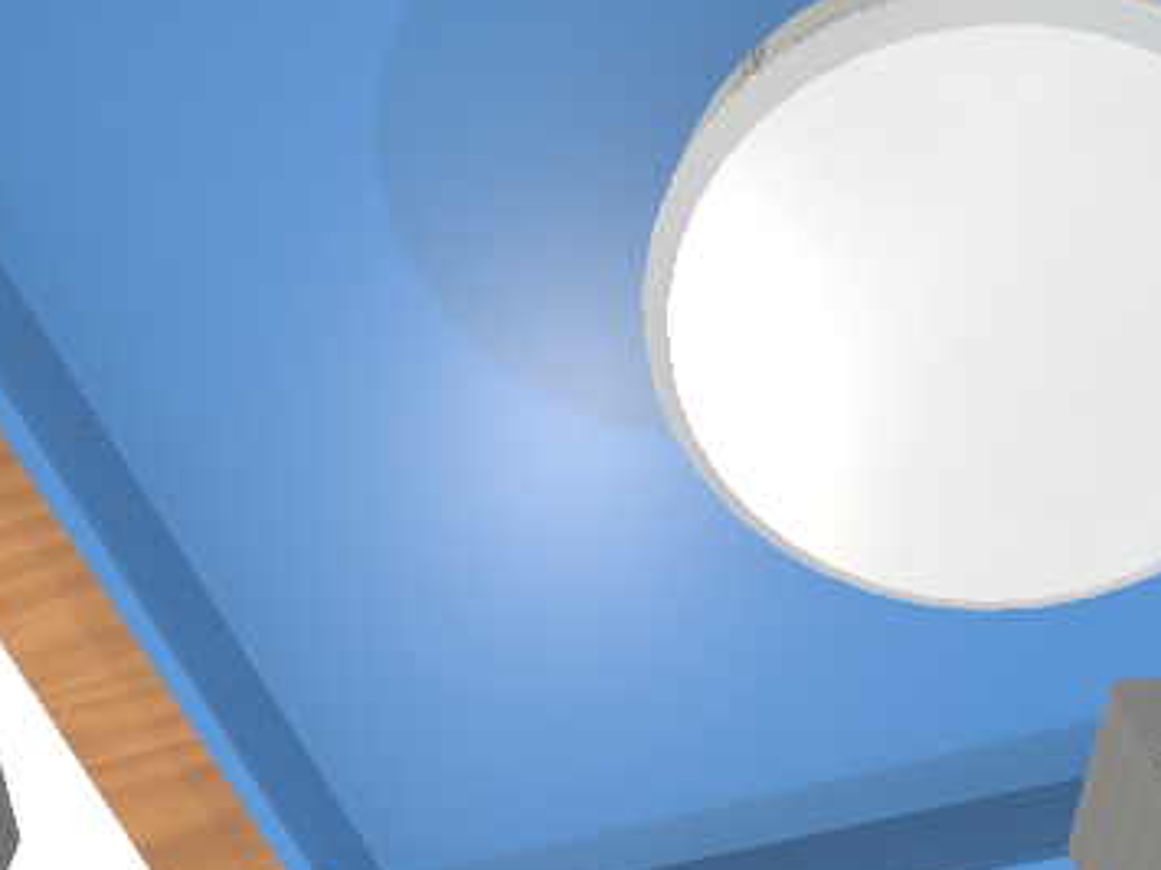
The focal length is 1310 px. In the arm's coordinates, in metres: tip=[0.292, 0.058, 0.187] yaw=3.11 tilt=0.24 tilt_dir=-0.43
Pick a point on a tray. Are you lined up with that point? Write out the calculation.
Tray: at (459, 63)
Where the gripper would land: (686, 289)
Gap right in the image ≈ -0.040 m
Gap up in the image ≈ 0.021 m
Image right, in the arm's axes = (cos(yaw), sin(yaw)) = (cos(3.11), sin(3.11)) = (-1.000, 0.032)
Image up, in the arm's axes = (-sin(yaw), cos(yaw)) = (-0.032, -1.000)
Move = gap right × image right + gap up × image up = -0.040 × (-1.000, 0.032) + 0.021 × (-0.032, -1.000) = (0.039, -0.022) m
Target = tip + move = (0.292, 0.058) + (0.039, -0.022) = (0.331, 0.036) m
Length of the move = √(0.039² + (-0.022)²) = 0.045 m
Lined up (within 0.02 m)? 0.045 ≥ 0.02, so no
